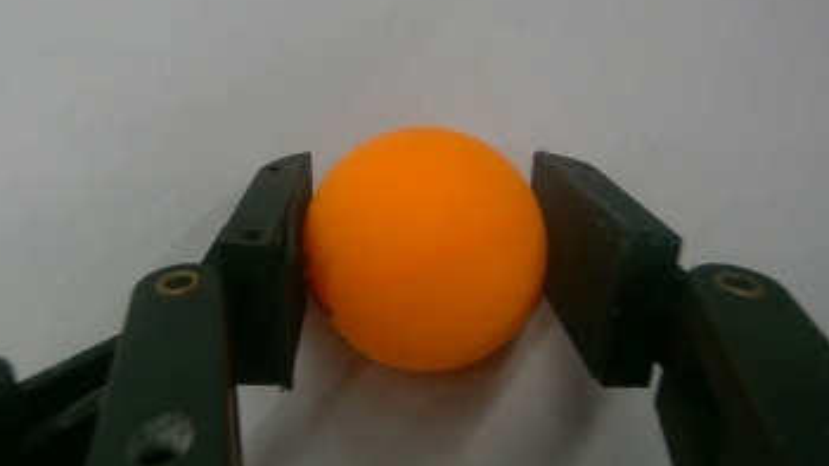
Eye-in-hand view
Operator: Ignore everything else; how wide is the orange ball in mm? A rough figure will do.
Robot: About 38 mm.
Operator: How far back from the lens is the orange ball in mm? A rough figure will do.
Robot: About 76 mm.
